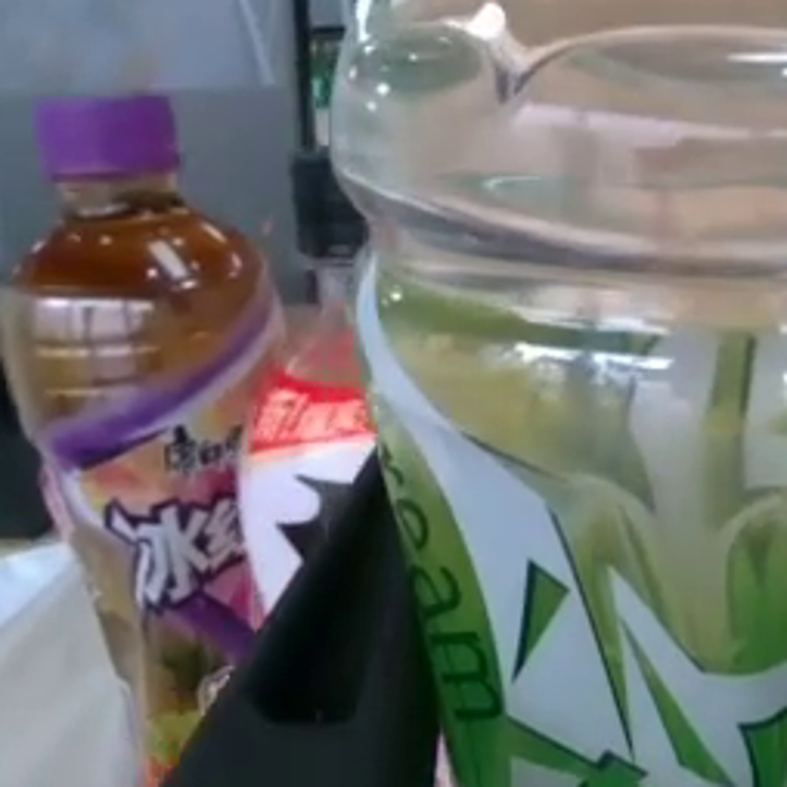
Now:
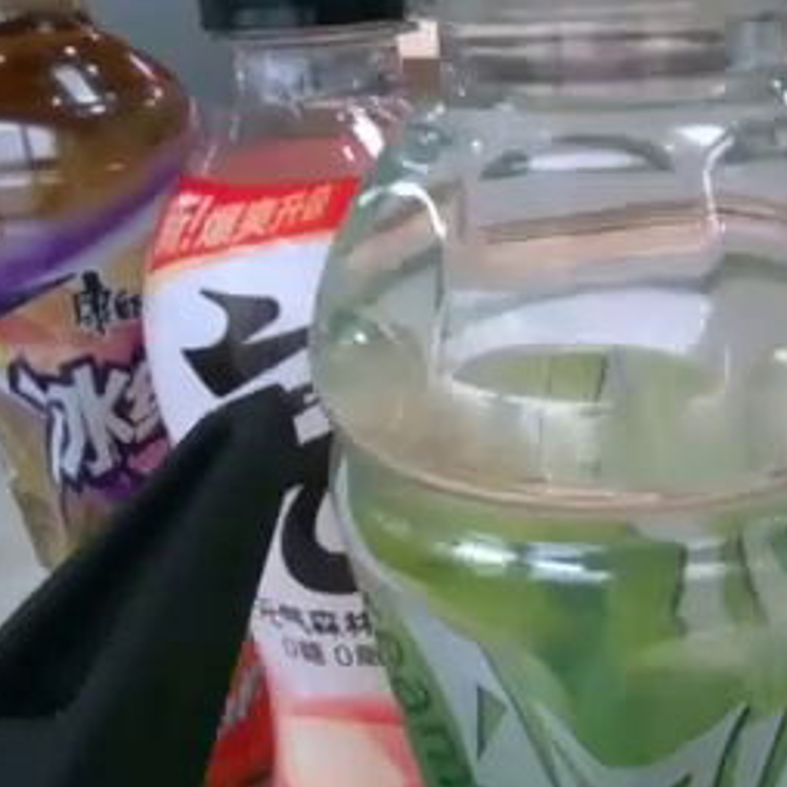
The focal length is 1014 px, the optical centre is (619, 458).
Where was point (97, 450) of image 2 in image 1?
[177, 579]
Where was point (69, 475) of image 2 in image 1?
[152, 601]
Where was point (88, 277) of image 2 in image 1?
[177, 430]
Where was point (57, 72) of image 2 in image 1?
[153, 250]
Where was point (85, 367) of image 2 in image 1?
[171, 507]
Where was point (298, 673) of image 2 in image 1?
out of view
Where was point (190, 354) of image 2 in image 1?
[284, 528]
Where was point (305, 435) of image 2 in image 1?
hidden
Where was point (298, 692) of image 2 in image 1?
out of view
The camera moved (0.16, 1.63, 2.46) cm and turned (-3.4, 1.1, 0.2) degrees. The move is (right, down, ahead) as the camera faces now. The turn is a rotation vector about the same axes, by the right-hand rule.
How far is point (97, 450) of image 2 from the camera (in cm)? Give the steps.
Match in image 1: (177, 579)
Lens distortion: small
Corrected for the turn = (177, 579) rotated by (3.4, -1.1, -0.2) degrees = (156, 521)
Parallax in y = 521 - 450 = 71 px
Pixels from centre = 521 - 458 = 63 px
Depth = (focal length * move down - pixels from centre * move ahead) / parallax = (1014 * 1.63 - 63 * 2.46) / 71 = (1652.82 - 154.98) / 71 = 1497.84 / 71 = 21.1 cm
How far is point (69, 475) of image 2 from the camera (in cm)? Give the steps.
Match in image 1: (152, 601)
Lens distortion: small
Corrected for the turn = (152, 601) rotated by (3.4, -1.1, -0.2) degrees = (132, 543)
Parallax in y = 543 - 475 = 68 px
Pixels from centre = 543 - 458 = 85 px
Depth = (focal length * move down - pixels from centre * move ahead) / parallax = (1014 * 1.63 - 85 * 2.46) / 68 = (1652.82 - 209.1) / 68 = 1443.72 / 68 = 21.2 cm
